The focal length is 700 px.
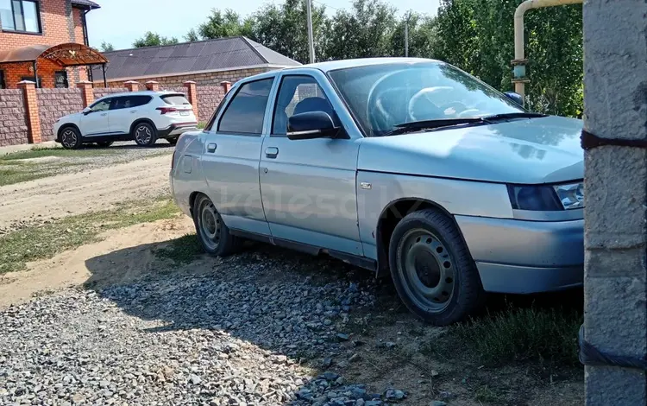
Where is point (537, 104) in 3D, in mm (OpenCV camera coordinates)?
(3454, -1592, 11344)

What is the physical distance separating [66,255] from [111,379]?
380 cm

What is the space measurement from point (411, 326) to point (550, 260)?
112 cm

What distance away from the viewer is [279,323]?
491 cm

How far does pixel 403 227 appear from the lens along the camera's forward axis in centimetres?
450

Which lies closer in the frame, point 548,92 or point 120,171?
point 548,92

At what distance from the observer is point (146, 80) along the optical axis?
43.5 metres

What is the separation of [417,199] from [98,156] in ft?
55.3

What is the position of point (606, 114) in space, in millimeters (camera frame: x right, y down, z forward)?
(864, -270, 2152)

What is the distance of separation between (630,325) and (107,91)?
27.4 m

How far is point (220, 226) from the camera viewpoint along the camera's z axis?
680 cm

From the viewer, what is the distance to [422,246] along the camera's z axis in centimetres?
446

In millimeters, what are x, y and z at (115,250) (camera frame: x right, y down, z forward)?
(-2291, 527, 7742)

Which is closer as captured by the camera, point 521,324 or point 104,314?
point 521,324

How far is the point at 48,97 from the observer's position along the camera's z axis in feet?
82.0

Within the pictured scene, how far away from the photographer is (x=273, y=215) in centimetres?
588

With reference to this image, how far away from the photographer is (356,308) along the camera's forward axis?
5.02m

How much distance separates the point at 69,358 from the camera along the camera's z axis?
182 inches

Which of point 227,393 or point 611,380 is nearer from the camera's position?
point 611,380

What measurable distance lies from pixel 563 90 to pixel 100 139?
16.1 metres

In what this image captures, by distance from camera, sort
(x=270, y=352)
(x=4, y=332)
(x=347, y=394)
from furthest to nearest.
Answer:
1. (x=4, y=332)
2. (x=270, y=352)
3. (x=347, y=394)

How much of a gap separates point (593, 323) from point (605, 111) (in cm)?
67

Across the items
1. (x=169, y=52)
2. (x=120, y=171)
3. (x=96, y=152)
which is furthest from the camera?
(x=169, y=52)
